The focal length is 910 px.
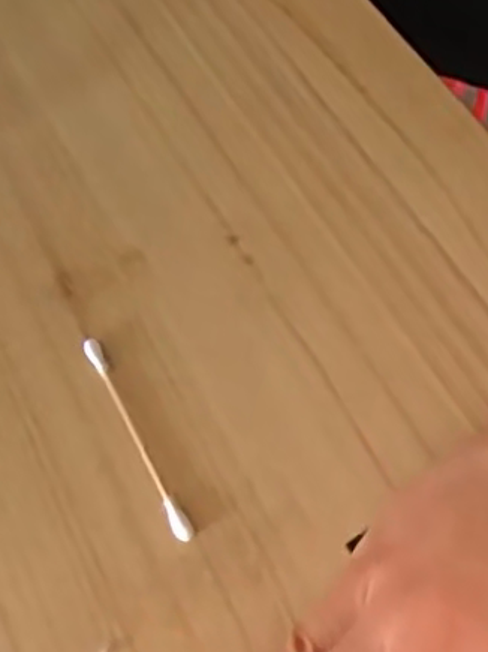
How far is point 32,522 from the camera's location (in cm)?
27.3

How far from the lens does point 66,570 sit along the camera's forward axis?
0.266 meters

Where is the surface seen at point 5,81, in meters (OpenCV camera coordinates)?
(-0.089, -0.091, 0.344)

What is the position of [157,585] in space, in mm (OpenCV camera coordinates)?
(-25, 75, 263)

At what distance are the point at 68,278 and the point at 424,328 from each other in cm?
12.0

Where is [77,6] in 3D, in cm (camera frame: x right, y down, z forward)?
(-6.5, -12.3, 35.9)

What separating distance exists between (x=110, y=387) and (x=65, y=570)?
58mm

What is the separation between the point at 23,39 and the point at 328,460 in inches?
7.91

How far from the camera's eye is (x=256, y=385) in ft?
0.944

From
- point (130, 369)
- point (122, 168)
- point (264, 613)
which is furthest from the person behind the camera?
point (122, 168)

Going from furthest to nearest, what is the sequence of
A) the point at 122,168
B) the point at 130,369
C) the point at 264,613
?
the point at 122,168 → the point at 130,369 → the point at 264,613

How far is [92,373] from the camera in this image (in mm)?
291

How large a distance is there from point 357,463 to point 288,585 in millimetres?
42

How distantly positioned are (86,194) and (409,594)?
0.589 feet

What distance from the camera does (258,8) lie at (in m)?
0.355

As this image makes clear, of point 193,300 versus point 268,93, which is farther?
point 268,93

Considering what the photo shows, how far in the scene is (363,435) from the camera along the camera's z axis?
28.0cm

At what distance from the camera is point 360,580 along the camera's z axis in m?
0.243

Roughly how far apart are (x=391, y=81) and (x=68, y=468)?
180 millimetres

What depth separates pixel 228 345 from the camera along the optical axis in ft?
0.968

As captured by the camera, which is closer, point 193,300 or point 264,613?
point 264,613

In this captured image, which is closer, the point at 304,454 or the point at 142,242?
the point at 304,454

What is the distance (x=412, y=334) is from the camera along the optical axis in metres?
0.295
